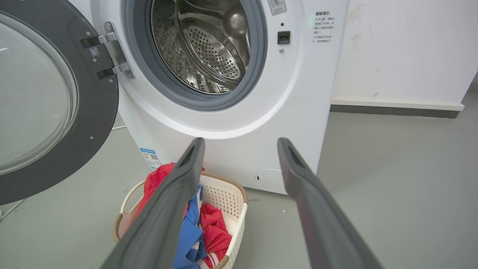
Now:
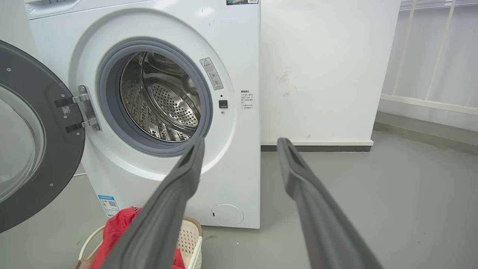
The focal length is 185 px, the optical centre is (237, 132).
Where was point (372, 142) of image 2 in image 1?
[462, 107]
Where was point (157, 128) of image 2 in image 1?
[196, 80]
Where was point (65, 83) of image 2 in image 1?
[88, 18]
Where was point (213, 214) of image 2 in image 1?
[257, 178]
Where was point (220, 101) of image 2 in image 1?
[279, 34]
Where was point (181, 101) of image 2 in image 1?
[222, 47]
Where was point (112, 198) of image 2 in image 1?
[154, 151]
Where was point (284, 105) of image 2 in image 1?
[349, 53]
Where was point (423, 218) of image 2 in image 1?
out of view
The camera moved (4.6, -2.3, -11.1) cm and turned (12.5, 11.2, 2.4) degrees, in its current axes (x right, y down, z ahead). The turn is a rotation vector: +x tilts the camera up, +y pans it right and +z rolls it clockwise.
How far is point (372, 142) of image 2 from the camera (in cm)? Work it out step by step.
Match in image 1: (462, 107)
Lens distortion: too large to triangulate
Depth by eye ≈ 109.0 cm
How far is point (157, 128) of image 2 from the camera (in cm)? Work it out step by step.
Match in image 1: (196, 80)
Lens distortion: small
Without the rotation = (196, 80) rotated by (-12.5, -11.2, -2.4) degrees = (157, 122)
Shift in y = 122 − 128 = -6 px, too small to triangulate
Depth by eye ≈ 85.5 cm
